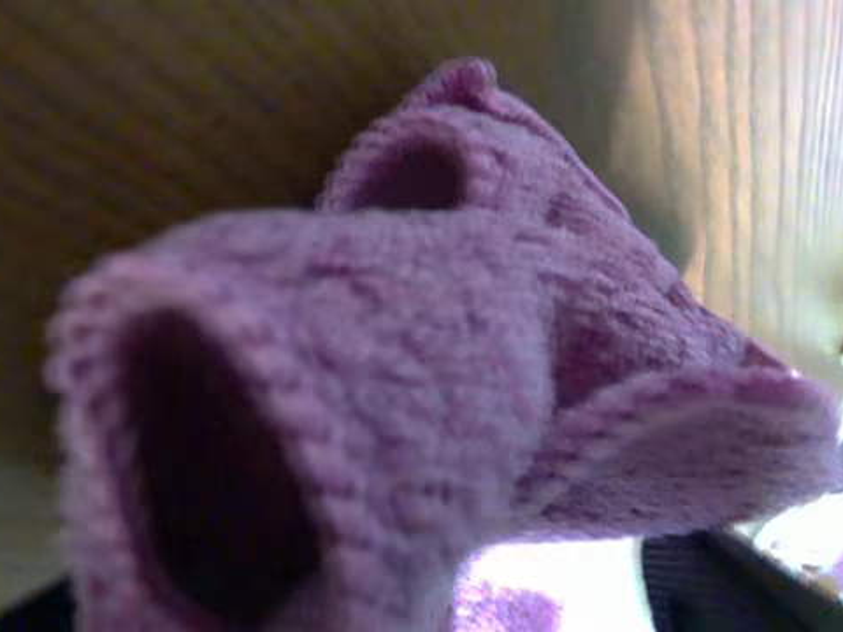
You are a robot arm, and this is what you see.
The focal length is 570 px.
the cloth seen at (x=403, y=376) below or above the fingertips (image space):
Above.
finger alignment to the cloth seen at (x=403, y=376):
Left 0.2 cm, up 4.2 cm.
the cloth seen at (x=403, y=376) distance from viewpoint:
5.7 cm.
